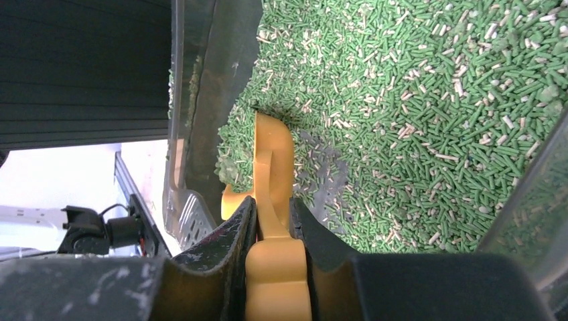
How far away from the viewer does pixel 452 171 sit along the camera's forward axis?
141mm

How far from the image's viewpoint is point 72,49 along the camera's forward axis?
20.0cm

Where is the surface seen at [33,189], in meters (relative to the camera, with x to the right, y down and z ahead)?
(-0.659, 0.071, 0.750)

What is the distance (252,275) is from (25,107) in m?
0.225

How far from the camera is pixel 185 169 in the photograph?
0.870 feet

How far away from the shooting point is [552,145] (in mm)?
111

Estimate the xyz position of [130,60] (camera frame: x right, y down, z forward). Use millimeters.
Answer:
(-124, -82, 231)

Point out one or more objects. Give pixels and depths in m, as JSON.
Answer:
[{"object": "scoop", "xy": [270, 154], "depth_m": 0.180}]

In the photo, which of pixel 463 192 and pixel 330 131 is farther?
pixel 330 131

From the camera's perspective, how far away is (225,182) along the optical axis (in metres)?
0.269

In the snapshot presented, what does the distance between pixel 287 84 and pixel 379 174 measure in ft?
0.359

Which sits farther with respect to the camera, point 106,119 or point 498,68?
point 106,119

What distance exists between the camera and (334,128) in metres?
0.201

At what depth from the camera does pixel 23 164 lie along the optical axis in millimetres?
714

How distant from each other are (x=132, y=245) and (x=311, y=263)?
642 mm

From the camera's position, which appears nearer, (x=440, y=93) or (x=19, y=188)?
(x=440, y=93)

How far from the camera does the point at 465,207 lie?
0.456 ft

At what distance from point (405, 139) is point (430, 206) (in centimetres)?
3.8
